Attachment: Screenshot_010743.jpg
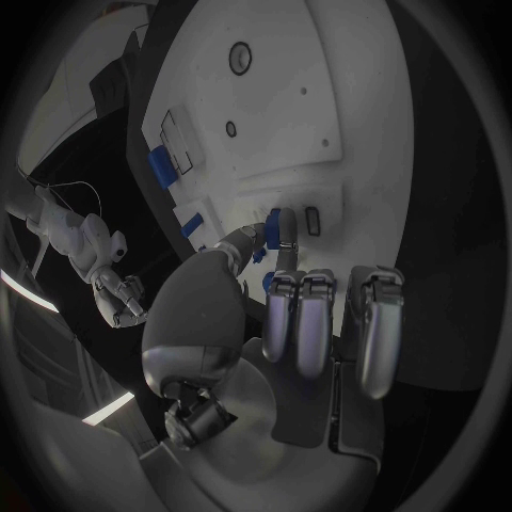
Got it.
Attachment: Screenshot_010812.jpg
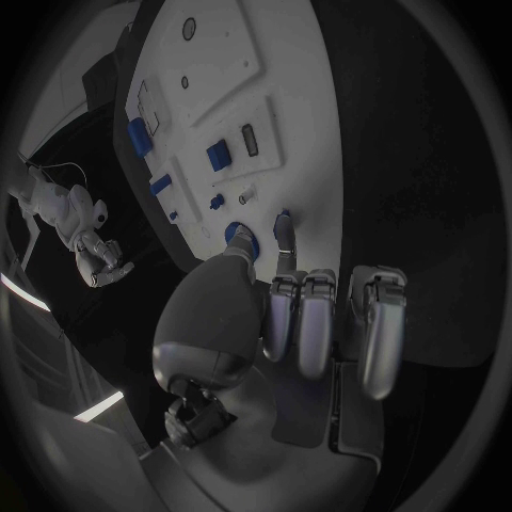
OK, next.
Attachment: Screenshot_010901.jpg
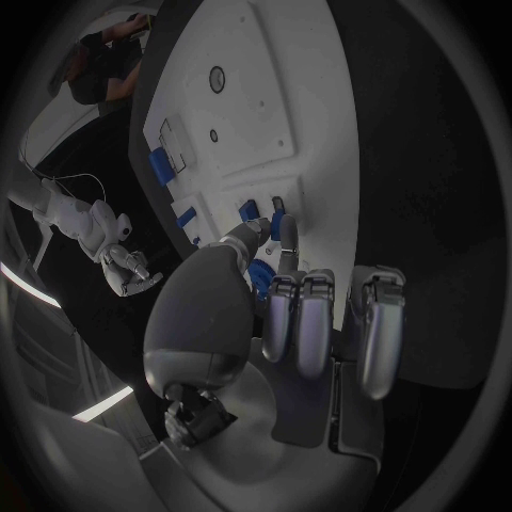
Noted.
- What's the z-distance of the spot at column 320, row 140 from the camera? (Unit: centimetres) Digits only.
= 9.3
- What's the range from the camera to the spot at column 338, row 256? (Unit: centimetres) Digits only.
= 14.4
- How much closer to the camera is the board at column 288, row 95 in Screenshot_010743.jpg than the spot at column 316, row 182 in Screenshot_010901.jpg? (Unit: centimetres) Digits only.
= 4.3
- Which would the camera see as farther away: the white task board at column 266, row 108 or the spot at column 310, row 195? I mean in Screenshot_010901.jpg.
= spot at column 310, row 195
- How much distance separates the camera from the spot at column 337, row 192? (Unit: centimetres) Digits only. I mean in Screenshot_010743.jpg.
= 9.3
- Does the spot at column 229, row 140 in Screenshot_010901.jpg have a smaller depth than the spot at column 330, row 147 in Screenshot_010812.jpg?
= no
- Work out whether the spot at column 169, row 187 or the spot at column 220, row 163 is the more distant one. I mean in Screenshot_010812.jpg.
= spot at column 169, row 187
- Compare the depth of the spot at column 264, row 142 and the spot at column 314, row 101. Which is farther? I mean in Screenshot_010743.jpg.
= spot at column 264, row 142
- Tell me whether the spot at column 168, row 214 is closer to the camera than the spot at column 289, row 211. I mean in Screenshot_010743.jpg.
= no
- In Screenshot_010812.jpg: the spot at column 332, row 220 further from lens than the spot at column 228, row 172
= no
